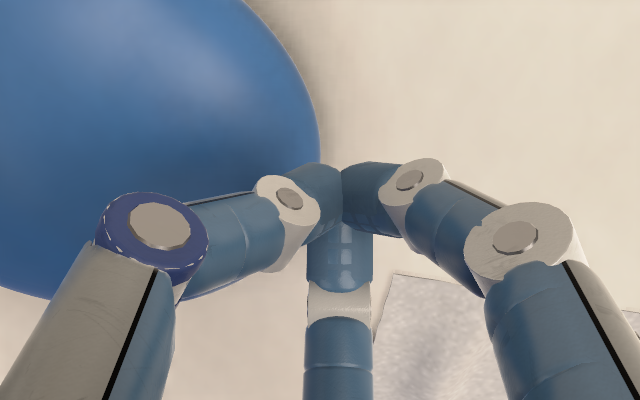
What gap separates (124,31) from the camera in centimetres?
13.5

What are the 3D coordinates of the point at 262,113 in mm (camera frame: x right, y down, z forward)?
(-18, -28, 158)

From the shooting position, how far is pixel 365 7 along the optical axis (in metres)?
0.17

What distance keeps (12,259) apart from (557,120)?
0.20 m

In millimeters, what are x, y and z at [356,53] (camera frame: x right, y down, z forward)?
(13, -53, 179)

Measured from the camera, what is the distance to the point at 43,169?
5.63 inches

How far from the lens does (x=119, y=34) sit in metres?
0.14

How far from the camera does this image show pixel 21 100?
13.4 centimetres

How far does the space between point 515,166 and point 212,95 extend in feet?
0.42

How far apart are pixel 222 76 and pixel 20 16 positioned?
5.4 centimetres

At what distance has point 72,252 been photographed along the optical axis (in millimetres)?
161

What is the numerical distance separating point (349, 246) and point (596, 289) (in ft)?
0.22

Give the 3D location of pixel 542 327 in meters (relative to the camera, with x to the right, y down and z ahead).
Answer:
(0.029, 0.017, 0.065)

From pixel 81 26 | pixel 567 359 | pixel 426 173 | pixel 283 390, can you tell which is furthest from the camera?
pixel 283 390

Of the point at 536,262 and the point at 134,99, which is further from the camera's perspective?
the point at 134,99

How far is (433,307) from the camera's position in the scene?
0.25 metres

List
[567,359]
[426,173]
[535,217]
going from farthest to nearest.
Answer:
[426,173]
[535,217]
[567,359]

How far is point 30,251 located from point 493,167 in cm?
17.4

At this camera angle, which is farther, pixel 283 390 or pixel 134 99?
pixel 283 390

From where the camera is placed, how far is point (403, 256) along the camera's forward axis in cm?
23.4

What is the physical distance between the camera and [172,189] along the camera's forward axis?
0.15 metres

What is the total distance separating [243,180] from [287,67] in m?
0.04
